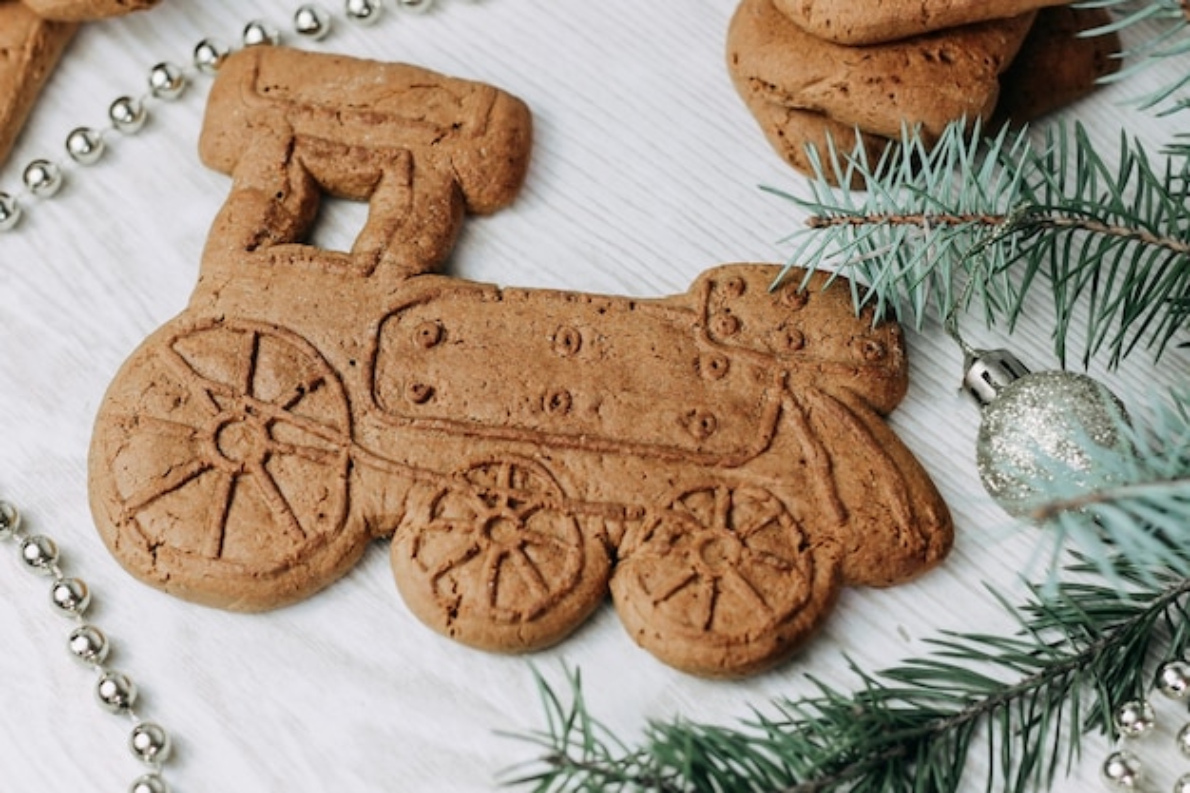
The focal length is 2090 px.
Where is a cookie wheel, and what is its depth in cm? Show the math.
Position in the image: (225, 466)
Edge pixels: (179, 322), (270, 603)
Span in pixels = sqrt((270 - 179)**2 + (603 - 322)**2) = 295 px
Actual span ~ 5.5 cm
Distance = focal length * actual span / span in pixels = 2090 * 5.5 / 295 = 39.0 cm
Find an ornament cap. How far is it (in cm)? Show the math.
Position in the image: (989, 373)
Edge pixels: (962, 386), (1019, 360)
Span in pixels = sqrt((1019 - 962)**2 + (386 - 360)**2) = 63 px
Actual span ~ 1.2 cm
Distance = focal length * actual span / span in pixels = 2090 * 1.2 / 63 = 39.8 cm
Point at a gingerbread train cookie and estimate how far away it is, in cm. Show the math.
Position in the image: (493, 406)
Edge pixels: (181, 314), (949, 542)
Span in pixels = sqrt((949 - 181)**2 + (542 - 314)**2) = 801 px
Actual span ~ 15.0 cm
Distance = focal length * actual span / span in pixels = 2090 * 15.0 / 801 = 39.1 cm
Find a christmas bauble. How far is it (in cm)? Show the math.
Position in the image: (1046, 436)
Edge pixels: (979, 468), (1120, 402)
Span in pixels = sqrt((1120 - 979)**2 + (468 - 402)**2) = 156 px
Actual span ~ 2.8 cm
Distance = focal length * actual span / span in pixels = 2090 * 2.8 / 156 = 37.5 cm
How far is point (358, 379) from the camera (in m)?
0.396
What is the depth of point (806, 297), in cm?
40.1
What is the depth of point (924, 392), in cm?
40.6
